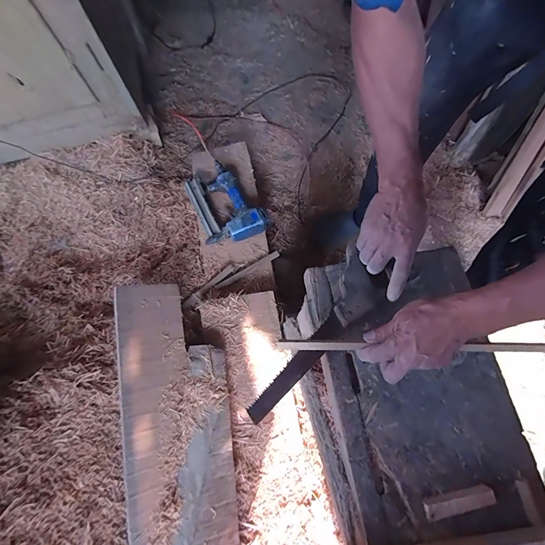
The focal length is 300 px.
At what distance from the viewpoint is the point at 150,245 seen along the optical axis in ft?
2.809

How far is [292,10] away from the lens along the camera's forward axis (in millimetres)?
1476

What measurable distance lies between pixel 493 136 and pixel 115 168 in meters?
1.284

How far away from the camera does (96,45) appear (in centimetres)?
69.1

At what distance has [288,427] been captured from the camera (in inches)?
25.38

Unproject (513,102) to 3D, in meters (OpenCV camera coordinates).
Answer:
(0.789, -0.556, 0.987)

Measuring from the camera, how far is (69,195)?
36.15 inches

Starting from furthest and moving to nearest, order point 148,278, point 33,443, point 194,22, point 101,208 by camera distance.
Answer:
point 194,22 → point 101,208 → point 148,278 → point 33,443

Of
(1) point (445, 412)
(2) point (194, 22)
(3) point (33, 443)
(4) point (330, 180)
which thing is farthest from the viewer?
(2) point (194, 22)

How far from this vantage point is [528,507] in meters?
0.395

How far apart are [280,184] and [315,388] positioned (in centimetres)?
73.3

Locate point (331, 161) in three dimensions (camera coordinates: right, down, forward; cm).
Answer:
(21.4, -40.3, 109.8)

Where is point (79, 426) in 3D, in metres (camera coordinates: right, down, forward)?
(-0.372, 0.296, 0.581)

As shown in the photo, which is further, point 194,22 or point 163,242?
point 194,22

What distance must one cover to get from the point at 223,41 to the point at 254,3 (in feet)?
1.201

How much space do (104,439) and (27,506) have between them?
13.3cm

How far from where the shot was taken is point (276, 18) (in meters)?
1.442

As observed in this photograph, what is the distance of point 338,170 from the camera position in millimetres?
1095

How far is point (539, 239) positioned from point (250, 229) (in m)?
0.636

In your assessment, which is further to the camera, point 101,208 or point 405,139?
point 101,208

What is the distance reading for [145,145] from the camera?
954 millimetres

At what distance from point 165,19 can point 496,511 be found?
2.024 meters
